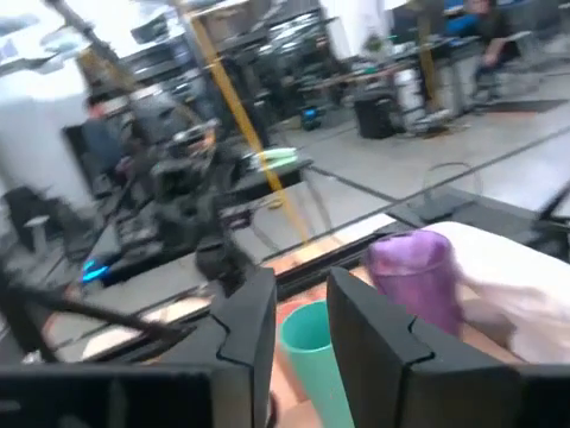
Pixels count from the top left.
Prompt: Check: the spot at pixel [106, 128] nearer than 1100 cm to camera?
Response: yes

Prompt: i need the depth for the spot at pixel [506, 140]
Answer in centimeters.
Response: 377.2 cm

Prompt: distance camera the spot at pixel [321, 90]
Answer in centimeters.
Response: 559.1 cm

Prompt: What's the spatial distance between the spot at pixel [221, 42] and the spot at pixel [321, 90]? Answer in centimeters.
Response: 157.9 cm

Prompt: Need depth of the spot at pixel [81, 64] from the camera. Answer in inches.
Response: 182.3 in

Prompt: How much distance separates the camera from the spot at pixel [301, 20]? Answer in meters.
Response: 5.351 m

